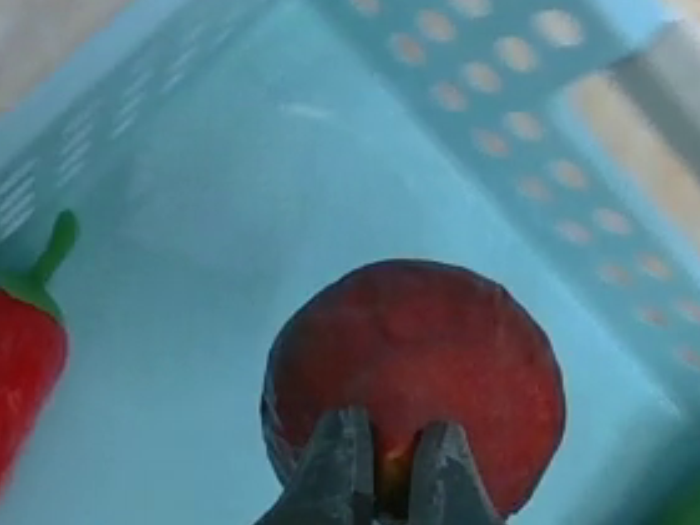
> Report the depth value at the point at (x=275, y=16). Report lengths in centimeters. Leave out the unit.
25.8
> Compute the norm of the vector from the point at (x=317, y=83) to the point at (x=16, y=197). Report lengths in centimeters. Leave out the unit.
8.7
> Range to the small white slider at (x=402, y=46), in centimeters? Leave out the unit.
Not visible.
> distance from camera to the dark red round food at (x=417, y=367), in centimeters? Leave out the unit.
15.6
